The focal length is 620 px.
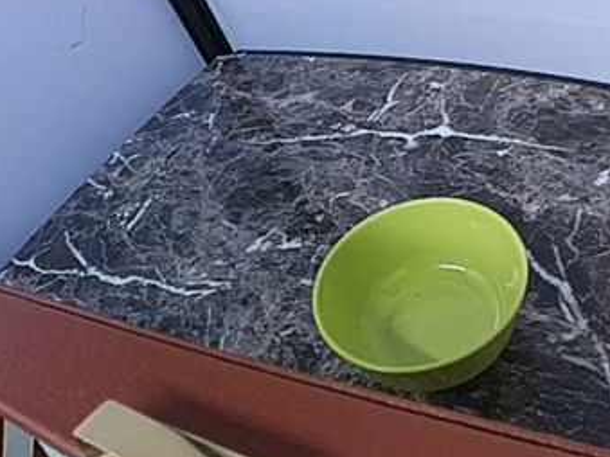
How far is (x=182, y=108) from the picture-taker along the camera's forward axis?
0.67 m

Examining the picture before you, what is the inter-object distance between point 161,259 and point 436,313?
24.3 cm

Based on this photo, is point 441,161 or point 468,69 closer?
point 441,161

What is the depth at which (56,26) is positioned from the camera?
24.69 inches

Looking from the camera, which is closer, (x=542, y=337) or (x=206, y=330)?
(x=542, y=337)

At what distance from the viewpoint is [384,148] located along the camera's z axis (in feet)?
1.57

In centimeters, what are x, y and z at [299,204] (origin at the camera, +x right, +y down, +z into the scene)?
(-0.4, -1.8, 47.1)

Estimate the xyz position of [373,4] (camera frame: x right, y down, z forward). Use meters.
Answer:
(0.069, -0.218, 0.574)

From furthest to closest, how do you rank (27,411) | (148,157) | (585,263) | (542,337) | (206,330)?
(148,157) > (206,330) > (585,263) > (542,337) > (27,411)

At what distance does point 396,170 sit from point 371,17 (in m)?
0.21

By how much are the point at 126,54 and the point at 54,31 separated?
3.86 inches

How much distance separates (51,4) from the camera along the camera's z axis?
61.7 centimetres

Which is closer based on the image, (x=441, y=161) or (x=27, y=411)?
(x=27, y=411)

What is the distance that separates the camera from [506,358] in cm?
31.5

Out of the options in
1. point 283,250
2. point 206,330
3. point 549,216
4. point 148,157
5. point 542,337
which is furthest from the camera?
point 148,157

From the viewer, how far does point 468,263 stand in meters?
0.34

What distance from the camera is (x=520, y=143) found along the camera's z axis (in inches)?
16.87

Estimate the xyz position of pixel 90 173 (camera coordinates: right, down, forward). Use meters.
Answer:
(-0.252, -0.069, 0.701)

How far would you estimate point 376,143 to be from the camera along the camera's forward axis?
0.49 m

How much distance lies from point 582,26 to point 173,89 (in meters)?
0.50

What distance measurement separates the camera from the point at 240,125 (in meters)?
0.59

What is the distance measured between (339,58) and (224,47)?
8.48 inches

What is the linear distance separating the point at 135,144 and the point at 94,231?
13.4 cm
